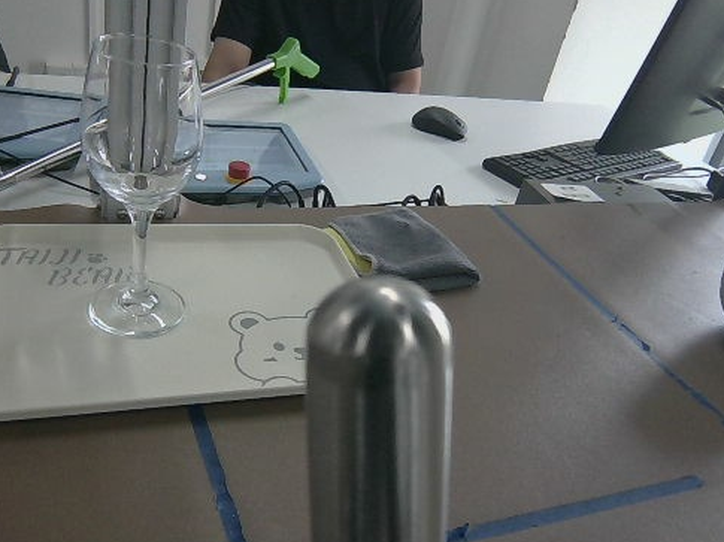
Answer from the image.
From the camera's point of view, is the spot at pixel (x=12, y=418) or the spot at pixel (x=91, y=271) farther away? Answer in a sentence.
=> Between the spot at pixel (x=91, y=271) and the spot at pixel (x=12, y=418), the one lying at greater depth is the spot at pixel (x=91, y=271).
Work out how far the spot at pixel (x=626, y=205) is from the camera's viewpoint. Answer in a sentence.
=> From where the picture was taken, the spot at pixel (x=626, y=205) is about 899 mm away.
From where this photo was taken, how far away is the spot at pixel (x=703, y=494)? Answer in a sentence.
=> The z-distance from the camera to the spot at pixel (x=703, y=494) is 473 mm.
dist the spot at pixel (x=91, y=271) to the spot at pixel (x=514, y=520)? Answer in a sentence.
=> In the real scene, the spot at pixel (x=91, y=271) and the spot at pixel (x=514, y=520) are separated by 363 mm, point to point.
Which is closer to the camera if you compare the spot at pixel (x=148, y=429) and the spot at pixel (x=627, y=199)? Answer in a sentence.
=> Between the spot at pixel (x=148, y=429) and the spot at pixel (x=627, y=199), the lens is nearest to the spot at pixel (x=148, y=429).
